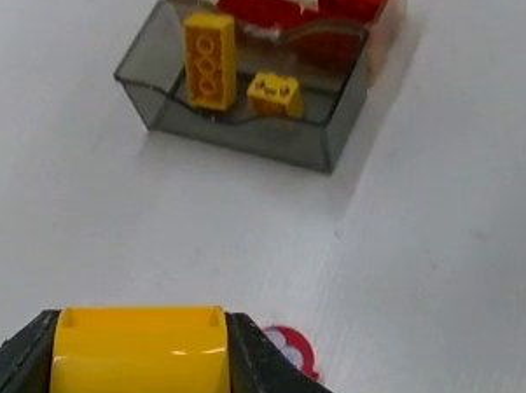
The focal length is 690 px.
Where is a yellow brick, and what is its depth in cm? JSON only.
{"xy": [208, 32], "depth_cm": 48.0}
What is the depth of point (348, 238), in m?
0.45
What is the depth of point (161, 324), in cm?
12.4
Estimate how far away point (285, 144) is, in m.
0.46
